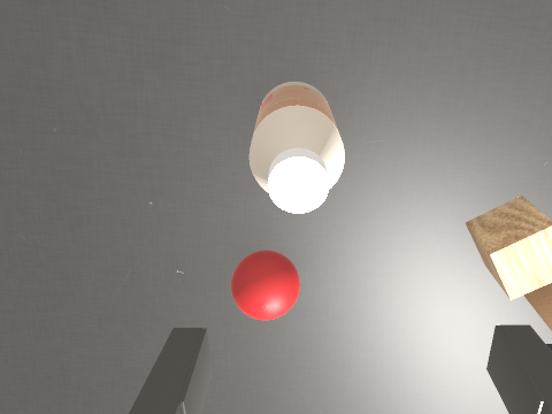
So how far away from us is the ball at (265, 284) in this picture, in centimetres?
32.7 cm or so.
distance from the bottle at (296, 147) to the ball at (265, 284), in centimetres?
It's about 14.4 cm.
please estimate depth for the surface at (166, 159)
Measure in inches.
Its depth is about 13.4 in.
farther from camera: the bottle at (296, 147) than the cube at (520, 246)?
No
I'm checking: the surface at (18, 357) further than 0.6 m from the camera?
No
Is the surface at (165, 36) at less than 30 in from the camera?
Yes
